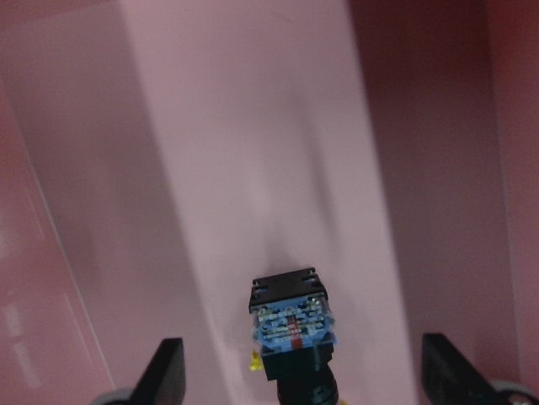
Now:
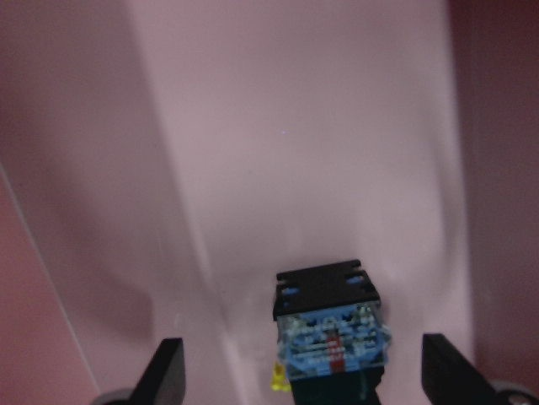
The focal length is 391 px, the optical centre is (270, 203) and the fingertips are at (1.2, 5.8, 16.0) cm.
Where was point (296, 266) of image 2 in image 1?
[267, 274]
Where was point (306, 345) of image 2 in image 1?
[273, 328]
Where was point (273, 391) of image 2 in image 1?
[251, 372]
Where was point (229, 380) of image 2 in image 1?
[217, 367]
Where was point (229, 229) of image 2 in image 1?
[216, 248]
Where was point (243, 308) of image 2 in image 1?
[228, 308]
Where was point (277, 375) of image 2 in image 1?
[254, 358]
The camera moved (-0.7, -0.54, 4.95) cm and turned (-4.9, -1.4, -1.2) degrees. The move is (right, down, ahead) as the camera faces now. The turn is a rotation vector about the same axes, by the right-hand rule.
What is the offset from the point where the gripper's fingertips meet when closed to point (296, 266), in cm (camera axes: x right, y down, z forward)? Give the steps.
In image 1: (267, 274)
Lens distortion: small
Without the rotation = (267, 274) rotated by (4.9, 1.4, 1.2) degrees = (275, 240)
Parallax in y = 240 - 266 = -26 px
Pixels from centre = 240 - 203 = 37 px
Depth = (focal length * move down - pixels from centre * move ahead) / parallax = (391 * (-0.54) - 37 * 4.95) / (-26) = (-211.14 - 183.15) / (-26) = -394.29 / (-26) = 15.2 cm
Right of the camera = (x - centre x) * depth / focal length = (296 - 270) * 15.2 / 391 = 1.0 cm
Down from the camera = (y - centre y) * depth / focal length = (266 - 203) * 15.2 / 391 = 2.4 cm
From the fingertips = (right, down, depth) - fingertips = (1.0, 2.4, 15.2) - (1.2, 5.8, 16.0) = (-0.2, -3.4, -0.8) cm
Between the fingers? no
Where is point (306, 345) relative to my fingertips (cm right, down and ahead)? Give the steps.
In image 1: (273, 328)
Lens distortion: small
Without the rotation = (273, 328) rotated by (4.9, 1.4, 1.2) degrees = (280, 292)
Parallax in y = 292 - 345 = -53 px
Pixels from centre = 292 - 203 = 89 px
Depth = (focal length * move down - pixels from centre * move ahead) / parallax = (391 * (-0.54) - 89 * 4.95) / (-53) = (-211.14 - 440.55) / (-53) = -651.69 / (-53) = 12.3 cm
Right of the camera = (x - centre x) * depth / focal length = (306 - 270) * 12.3 / 391 = 1.1 cm
Down from the camera = (y - centre y) * depth / focal length = (345 - 203) * 12.3 / 391 = 4.5 cm
From the fingertips = (right, down, depth) - fingertips = (1.1, 4.5, 12.3) - (1.2, 5.8, 16.0) = (-0.1, -1.3, -3.7) cm
Between the fingers? maybe
